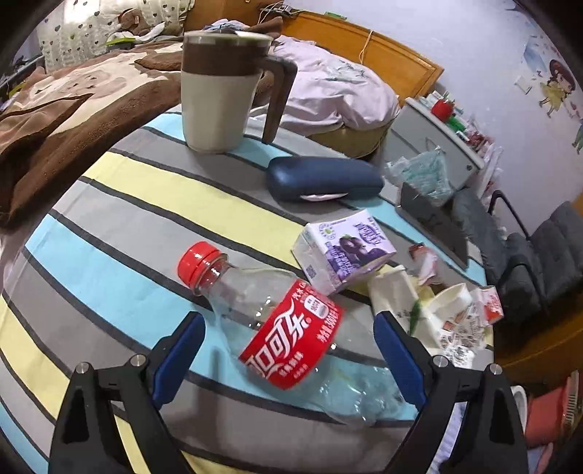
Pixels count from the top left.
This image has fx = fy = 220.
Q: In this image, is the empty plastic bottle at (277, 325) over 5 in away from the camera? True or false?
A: false
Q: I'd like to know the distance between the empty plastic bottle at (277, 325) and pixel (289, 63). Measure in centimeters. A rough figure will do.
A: 19 cm
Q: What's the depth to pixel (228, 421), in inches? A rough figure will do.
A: 4 in
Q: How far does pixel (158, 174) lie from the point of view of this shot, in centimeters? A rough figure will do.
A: 18 cm
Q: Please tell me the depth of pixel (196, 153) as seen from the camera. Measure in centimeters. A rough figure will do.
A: 21 cm
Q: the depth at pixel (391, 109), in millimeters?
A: 690 mm
